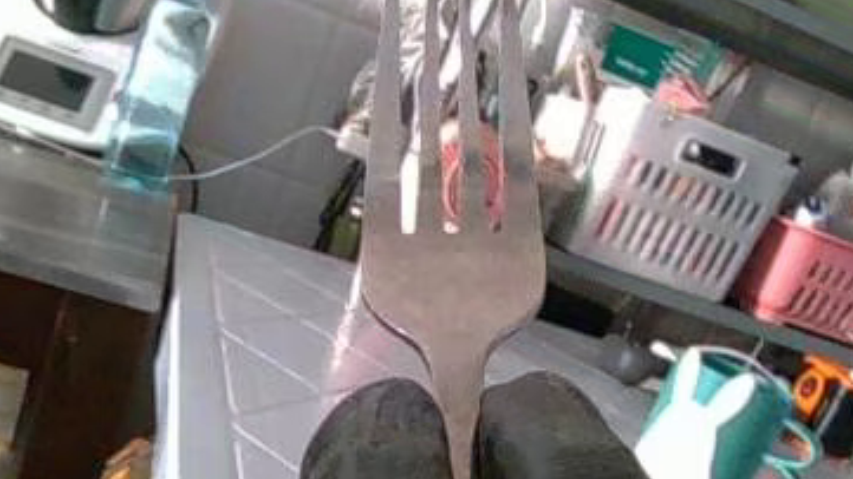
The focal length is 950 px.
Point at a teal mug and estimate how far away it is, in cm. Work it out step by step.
Pixel: (721, 414)
Edges: (654, 404), (798, 475)
Size in the image = √((798 − 654)² + (475 − 404)²) = 161 px
Actual size ≈ 10.2 cm
Distance from the camera = focal length × actual size ÷ size in the image = 950 × 10.2 ÷ 161 = 60.2 cm
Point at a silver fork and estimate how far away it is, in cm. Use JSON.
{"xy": [454, 284], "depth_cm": 11.8}
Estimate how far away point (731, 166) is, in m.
1.092
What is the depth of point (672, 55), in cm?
132.4
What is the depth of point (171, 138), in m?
1.002
